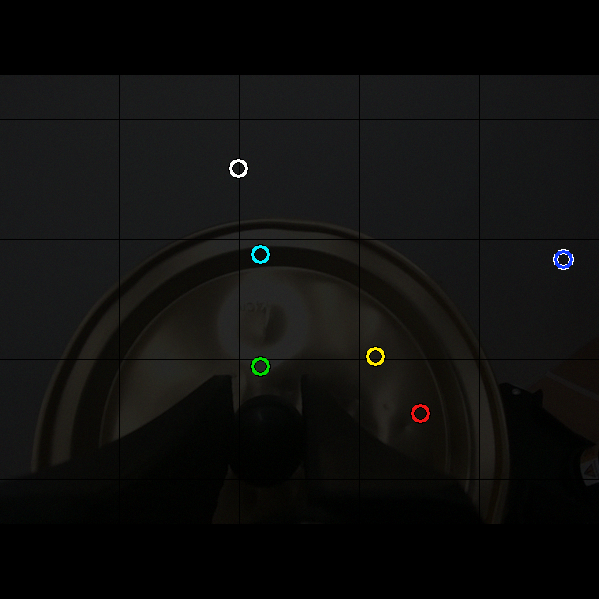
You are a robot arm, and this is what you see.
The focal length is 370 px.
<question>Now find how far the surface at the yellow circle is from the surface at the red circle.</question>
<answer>2.7 cm</answer>
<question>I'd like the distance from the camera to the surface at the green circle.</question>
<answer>14.0 cm</answer>
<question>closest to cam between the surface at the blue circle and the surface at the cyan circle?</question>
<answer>The surface at the cyan circle</answer>
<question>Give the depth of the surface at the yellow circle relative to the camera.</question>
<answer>14.2 cm</answer>
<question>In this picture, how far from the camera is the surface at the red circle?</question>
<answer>13.8 cm</answer>
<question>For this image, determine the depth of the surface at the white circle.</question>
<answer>39.2 cm</answer>
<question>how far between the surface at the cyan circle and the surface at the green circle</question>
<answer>4.3 cm</answer>
